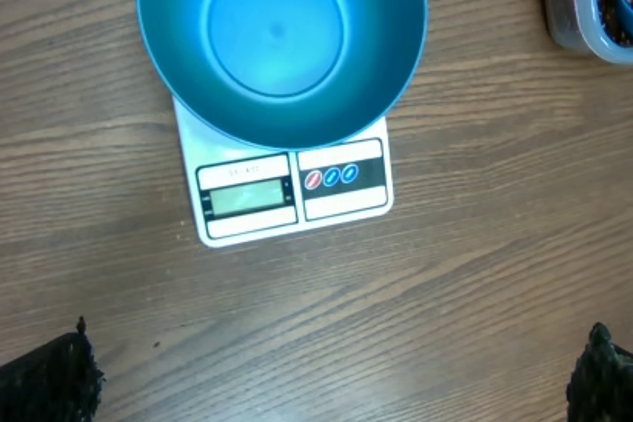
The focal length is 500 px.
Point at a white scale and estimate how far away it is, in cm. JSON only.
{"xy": [268, 193], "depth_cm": 37.3}
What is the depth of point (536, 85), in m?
0.44
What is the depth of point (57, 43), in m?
0.35
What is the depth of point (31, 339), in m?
0.35
